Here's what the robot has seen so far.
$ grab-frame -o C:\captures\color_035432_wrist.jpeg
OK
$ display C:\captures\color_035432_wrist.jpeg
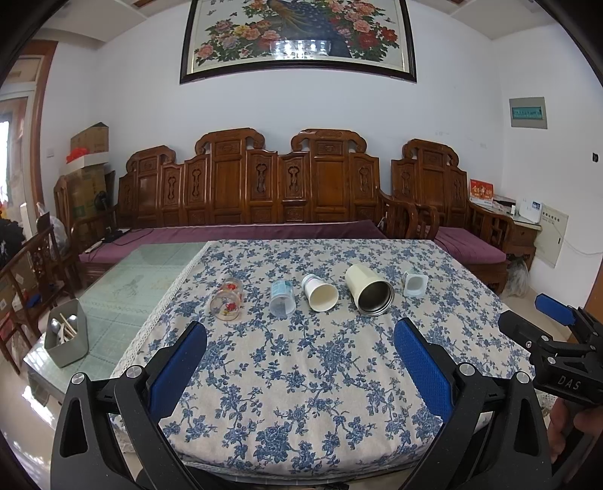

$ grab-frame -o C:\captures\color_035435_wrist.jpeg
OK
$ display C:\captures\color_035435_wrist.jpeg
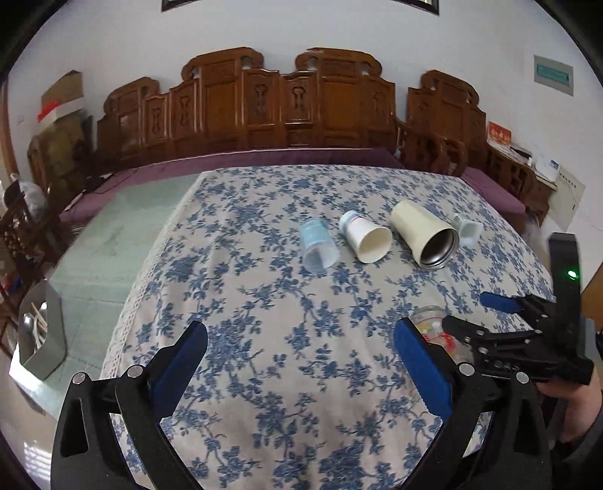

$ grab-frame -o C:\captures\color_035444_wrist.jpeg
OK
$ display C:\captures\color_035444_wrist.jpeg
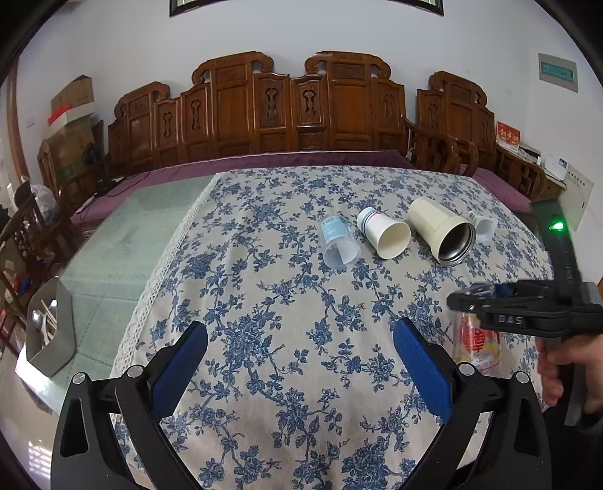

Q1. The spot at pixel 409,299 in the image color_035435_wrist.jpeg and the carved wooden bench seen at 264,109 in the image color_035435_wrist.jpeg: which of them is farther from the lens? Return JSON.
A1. {"answer": "carved wooden bench seen at 264,109 in the image color_035435_wrist.jpeg"}

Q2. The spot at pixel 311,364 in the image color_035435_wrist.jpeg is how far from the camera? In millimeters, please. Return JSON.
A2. {"answer_mm": 260}

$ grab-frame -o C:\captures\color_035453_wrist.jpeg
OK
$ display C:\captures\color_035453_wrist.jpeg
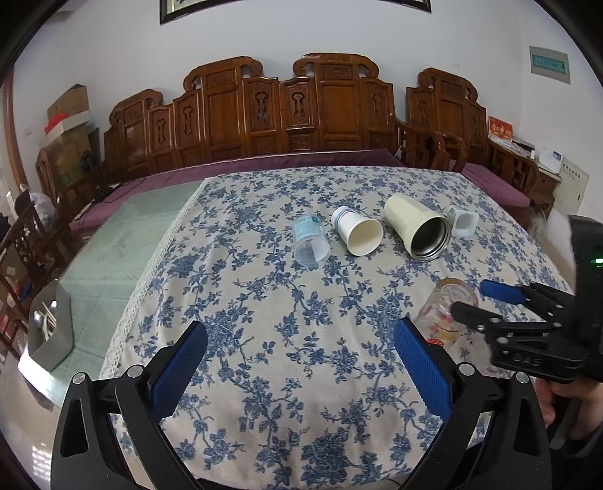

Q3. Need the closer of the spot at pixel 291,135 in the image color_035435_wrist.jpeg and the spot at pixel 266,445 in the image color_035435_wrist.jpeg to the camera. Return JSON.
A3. {"answer": "spot at pixel 266,445 in the image color_035435_wrist.jpeg"}

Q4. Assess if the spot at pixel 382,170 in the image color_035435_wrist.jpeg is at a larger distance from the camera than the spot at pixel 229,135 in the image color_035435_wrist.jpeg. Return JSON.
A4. {"answer": false}

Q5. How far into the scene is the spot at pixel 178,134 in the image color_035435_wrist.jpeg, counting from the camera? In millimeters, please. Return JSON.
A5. {"answer_mm": 1173}

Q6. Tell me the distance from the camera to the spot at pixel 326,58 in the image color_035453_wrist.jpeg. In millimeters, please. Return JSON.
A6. {"answer_mm": 1002}

